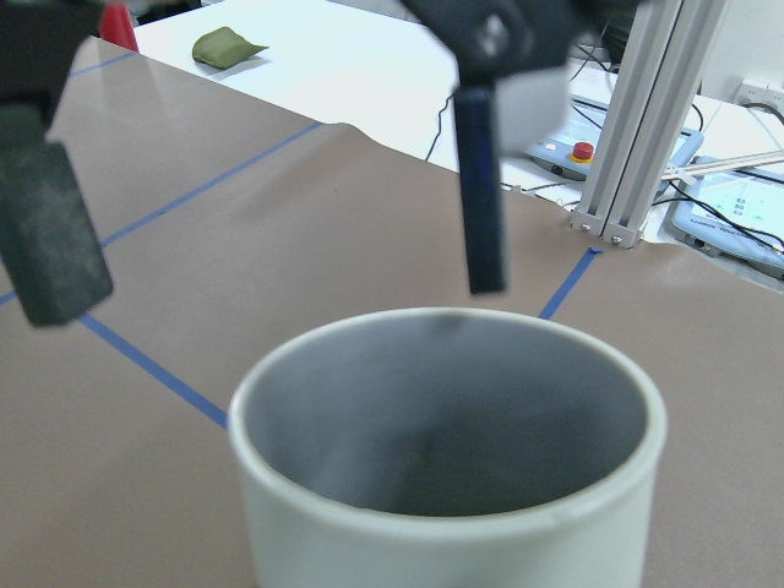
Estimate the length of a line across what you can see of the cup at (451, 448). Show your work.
True size ≈ 10.3 cm
Opposite edges: (233, 448), (662, 448)
Apparent size = 662 - 233 = 429 px
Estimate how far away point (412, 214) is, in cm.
60.8
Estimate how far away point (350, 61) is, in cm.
119.1
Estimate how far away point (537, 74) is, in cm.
12.1
